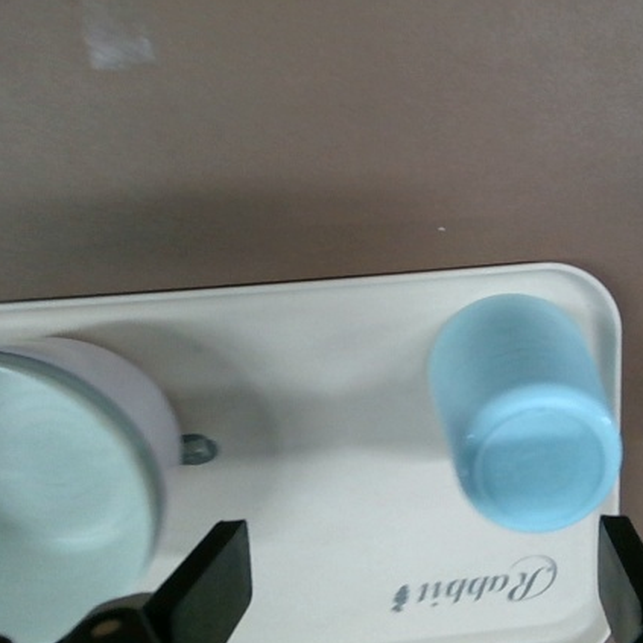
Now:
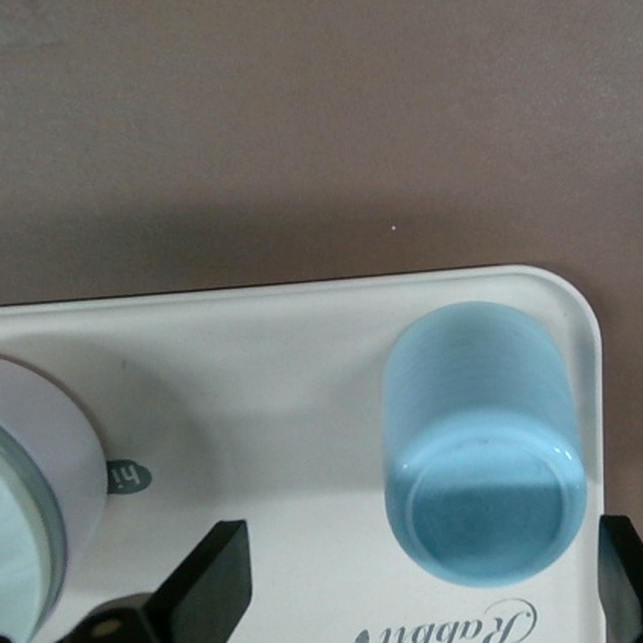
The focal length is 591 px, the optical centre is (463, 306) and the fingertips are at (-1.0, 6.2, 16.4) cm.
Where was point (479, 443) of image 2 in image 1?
[534, 412]
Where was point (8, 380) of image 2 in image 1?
[99, 362]
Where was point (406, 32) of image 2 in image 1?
[457, 58]
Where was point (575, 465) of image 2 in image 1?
[613, 429]
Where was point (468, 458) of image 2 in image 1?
[526, 424]
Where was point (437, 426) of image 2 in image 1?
[499, 398]
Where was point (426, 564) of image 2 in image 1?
[489, 513]
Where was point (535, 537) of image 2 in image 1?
[581, 488]
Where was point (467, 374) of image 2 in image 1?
[515, 356]
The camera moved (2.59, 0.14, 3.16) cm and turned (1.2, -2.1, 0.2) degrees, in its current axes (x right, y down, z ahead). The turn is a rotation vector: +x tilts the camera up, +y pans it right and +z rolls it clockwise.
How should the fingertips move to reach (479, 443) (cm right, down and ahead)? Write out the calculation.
Same point in image 1: (534, 412)
Lens distortion: small
With the camera's turn undone = (534, 412) rotated by (-1.2, 2.1, -0.2) degrees = (557, 425)
Parallax in x = 557 - 479 = 78 px
Pixels from centre = 557 - 463 = 94 px
Depth = (focal length * move right - pixels from centre * move ahead) / parallax = (591 * 2.59 - 94 * 3.16) / 78 = (1530.69 - 297.04) / 78 = 1233.65 / 78 = 15.8 cm
Right of the camera = (x - centre x) * depth / focal length = (479 - 463) * 15.8 / 591 = 0.4 cm
Down from the camera = (y - centre y) * depth / focal length = (443 - 306) * 15.8 / 591 = 3.7 cm
Offset = (right, down, depth) - fingertips = (0.4, 3.7, 15.8) - (-1.0, 6.2, 16.4) = (1.4, -2.5, -0.6) cm
Would closing now pinch that exact spot? no
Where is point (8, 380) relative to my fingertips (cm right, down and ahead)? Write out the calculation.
Same point in image 1: (99, 362)
Lens distortion: small
With the camera's turn undone = (99, 362) rotated by (-1.2, 2.1, -0.2) degrees = (128, 374)
Parallax in x = 128 - 8 = 120 px
Pixels from centre = 128 - 463 = -335 px
Depth = (focal length * move right - pixels from centre * move ahead) / parallax = (591 * 2.59 - (-335) * 3.16) / 120 = (1530.69 - (-1058.6)) / 120 = 2589.29 / 120 = 21.6 cm
Right of the camera ~ -16.9 cm
Down from the camera ~ 2.8 cm
Offset = (right, down, depth) - fingertips = (-16.9, 2.8, 21.6) - (-1.0, 6.2, 16.4) = (-15.9, -3.4, 5.2) cm
Would closing now pinch that exact spot? no
